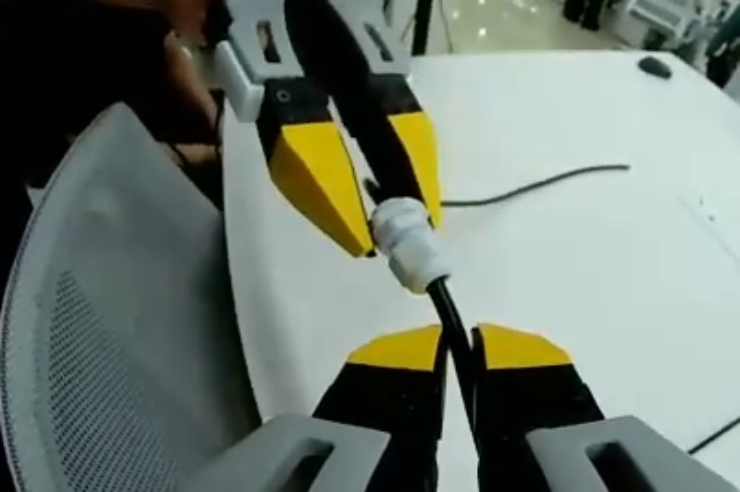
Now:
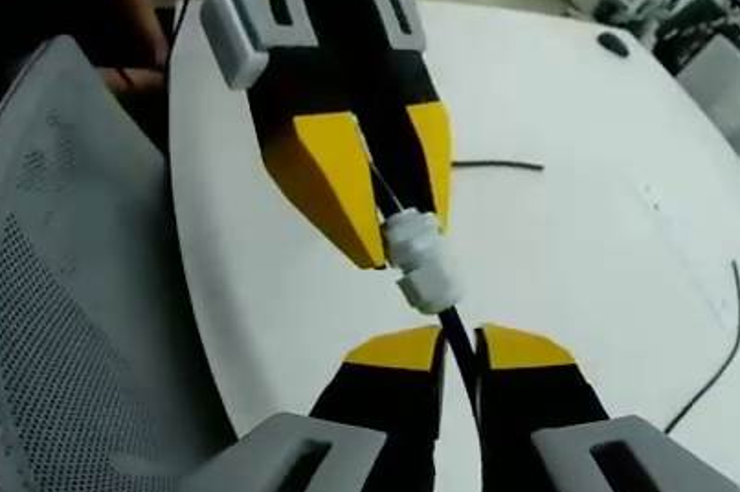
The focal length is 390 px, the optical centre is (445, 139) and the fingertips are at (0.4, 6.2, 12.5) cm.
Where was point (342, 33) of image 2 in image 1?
[326, 65]
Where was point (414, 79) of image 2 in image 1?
[396, 96]
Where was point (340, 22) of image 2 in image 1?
[324, 57]
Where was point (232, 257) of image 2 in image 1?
[282, 299]
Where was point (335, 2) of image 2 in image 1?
[319, 43]
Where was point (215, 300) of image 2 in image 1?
[268, 340]
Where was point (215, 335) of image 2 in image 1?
[263, 368]
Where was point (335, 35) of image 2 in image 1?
[320, 67]
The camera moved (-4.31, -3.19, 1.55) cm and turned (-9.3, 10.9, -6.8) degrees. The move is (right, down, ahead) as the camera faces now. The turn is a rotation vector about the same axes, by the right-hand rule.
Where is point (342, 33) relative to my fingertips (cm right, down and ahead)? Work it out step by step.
In image 1: (326, 65)
Lens distortion: small
Corrected for the turn = (326, 65) rotated by (9.3, -10.9, 6.8) degrees = (245, -33)
Parallax in x = 245 - 342 = -97 px
Pixels from centre = 245 - 445 = -200 px
Depth = (focal length · move right - pixels from centre · move ahead) / parallax = (390 · (-4.31) - (-200) · 1.55) / (-97) = (-1680.9 - (-310)) / (-97) = -1370.9 / (-97) = 14.1 cm
Right of the camera ≈ -3.9 cm
Down from the camera ≈ -4.0 cm
From the fingertips = (right, down, depth) - fingertips = (-3.9, -4.0, 14.1) - (0.4, 6.2, 12.5) = (-4.3, -10.2, 1.6) cm
Is that point where the fingertips would close? no
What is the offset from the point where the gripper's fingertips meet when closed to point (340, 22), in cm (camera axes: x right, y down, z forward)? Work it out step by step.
In image 1: (324, 57)
Lens distortion: small
Corrected for the turn = (324, 57) rotated by (9.3, -10.9, 6.8) degrees = (243, -43)
Parallax in x = 243 - 340 = -97 px
Pixels from centre = 243 - 445 = -202 px
Depth = (focal length · move right - pixels from centre · move ahead) / parallax = (390 · (-4.31) - (-202) · 1.55) / (-97) = (-1680.9 - (-313.1)) / (-97) = -1367.8 / (-97) = 14.1 cm
Right of the camera ≈ -4.0 cm
Down from the camera ≈ -4.5 cm
From the fingertips = (right, down, depth) - fingertips = (-4.0, -4.5, 14.1) - (0.4, 6.2, 12.5) = (-4.4, -10.7, 1.6) cm
Is that point where the fingertips would close? no
